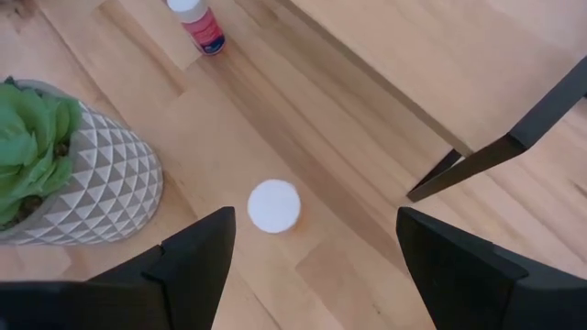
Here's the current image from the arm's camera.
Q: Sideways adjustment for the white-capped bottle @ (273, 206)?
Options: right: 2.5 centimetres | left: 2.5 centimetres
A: left: 2.5 centimetres
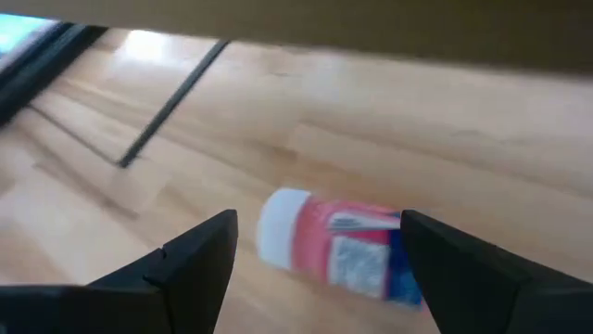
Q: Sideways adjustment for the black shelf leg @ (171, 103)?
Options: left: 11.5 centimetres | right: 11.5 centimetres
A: left: 11.5 centimetres
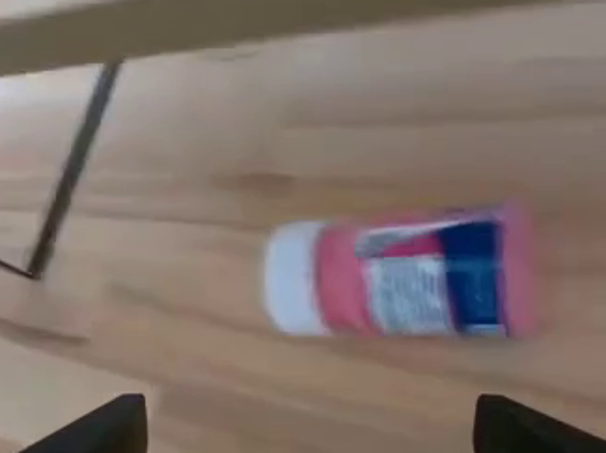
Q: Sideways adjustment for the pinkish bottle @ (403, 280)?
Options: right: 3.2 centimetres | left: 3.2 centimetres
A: right: 3.2 centimetres
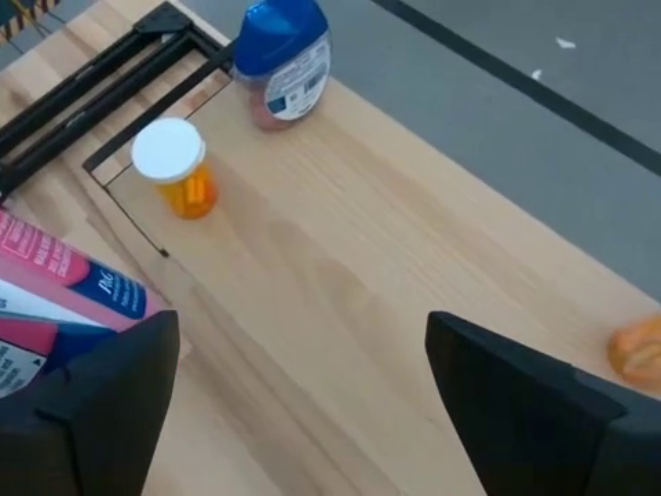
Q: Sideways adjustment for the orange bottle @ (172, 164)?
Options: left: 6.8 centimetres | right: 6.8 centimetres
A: left: 6.8 centimetres
